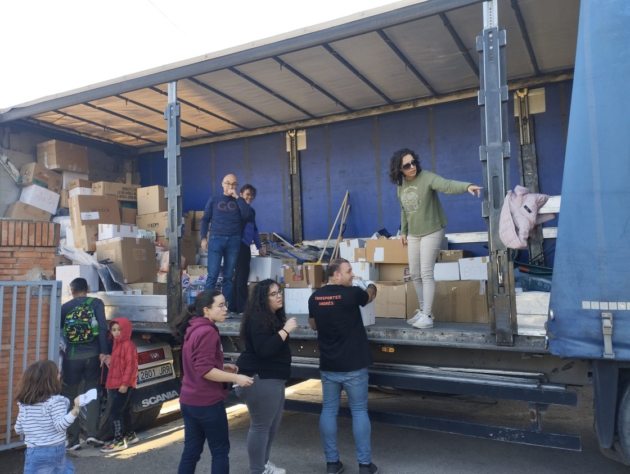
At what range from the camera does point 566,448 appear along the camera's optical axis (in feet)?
10.7

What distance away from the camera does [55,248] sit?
5414mm

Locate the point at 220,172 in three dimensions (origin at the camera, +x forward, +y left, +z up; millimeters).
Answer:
(8805, 1660, 1133)

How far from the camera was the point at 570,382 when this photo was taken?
3.38m

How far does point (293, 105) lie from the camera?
7.31 meters

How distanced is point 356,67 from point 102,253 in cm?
414

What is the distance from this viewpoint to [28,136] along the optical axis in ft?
26.6

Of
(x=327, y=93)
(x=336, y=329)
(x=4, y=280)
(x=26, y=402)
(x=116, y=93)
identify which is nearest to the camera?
(x=26, y=402)

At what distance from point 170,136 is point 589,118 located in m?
3.90

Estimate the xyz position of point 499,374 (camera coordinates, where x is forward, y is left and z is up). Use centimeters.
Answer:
(362, -133, -99)

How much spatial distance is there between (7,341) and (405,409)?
170 inches

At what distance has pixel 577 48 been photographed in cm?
314

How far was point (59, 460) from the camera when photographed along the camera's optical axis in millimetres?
3191

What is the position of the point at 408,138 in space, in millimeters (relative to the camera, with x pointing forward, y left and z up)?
(7316, -1363, 1433)

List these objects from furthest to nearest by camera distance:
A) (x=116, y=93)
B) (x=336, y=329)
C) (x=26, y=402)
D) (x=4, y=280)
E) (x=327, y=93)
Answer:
1. (x=327, y=93)
2. (x=116, y=93)
3. (x=4, y=280)
4. (x=336, y=329)
5. (x=26, y=402)

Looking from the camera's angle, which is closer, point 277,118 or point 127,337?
point 127,337

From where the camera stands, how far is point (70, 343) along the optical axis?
5102 mm

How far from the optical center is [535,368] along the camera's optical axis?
11.5 ft

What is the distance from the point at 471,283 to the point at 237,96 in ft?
13.3

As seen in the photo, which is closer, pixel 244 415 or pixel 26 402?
pixel 26 402

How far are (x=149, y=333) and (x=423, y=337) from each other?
3.19 meters

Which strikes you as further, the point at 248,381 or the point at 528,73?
the point at 528,73

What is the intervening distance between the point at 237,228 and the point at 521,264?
10.6ft
